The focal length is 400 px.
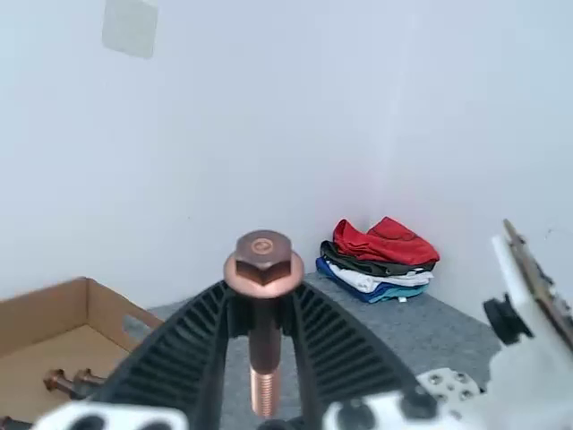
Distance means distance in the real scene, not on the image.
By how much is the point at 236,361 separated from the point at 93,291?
0.631 ft

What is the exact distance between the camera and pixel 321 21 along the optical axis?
64.4 cm

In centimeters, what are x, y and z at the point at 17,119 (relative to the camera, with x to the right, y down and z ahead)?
(-27.9, -9.9, 42.2)

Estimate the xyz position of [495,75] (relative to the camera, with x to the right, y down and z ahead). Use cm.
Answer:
(33.7, -22.3, 65.1)

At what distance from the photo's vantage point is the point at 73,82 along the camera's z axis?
0.447m

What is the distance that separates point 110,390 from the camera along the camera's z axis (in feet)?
0.267

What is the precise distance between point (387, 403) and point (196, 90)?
52.4 cm

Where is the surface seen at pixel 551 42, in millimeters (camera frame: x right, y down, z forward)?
(390, -253, 592)

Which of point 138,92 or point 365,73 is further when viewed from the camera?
point 365,73

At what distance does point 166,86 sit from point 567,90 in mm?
560

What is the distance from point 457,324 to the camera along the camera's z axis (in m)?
0.671

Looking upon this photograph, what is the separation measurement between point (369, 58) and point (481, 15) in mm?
188

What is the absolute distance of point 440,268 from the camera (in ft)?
2.473

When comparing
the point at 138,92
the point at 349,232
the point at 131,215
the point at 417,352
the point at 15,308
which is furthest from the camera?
the point at 349,232

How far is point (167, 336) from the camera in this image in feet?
0.323

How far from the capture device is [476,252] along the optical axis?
69.8 cm

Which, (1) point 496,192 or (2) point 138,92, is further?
(1) point 496,192

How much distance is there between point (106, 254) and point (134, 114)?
18.3 cm

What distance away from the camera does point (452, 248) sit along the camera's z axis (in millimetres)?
732

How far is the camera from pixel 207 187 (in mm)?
592

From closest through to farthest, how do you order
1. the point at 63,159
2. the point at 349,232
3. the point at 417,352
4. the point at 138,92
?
the point at 63,159, the point at 138,92, the point at 417,352, the point at 349,232

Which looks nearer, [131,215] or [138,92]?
[138,92]

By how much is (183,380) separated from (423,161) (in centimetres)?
74.4
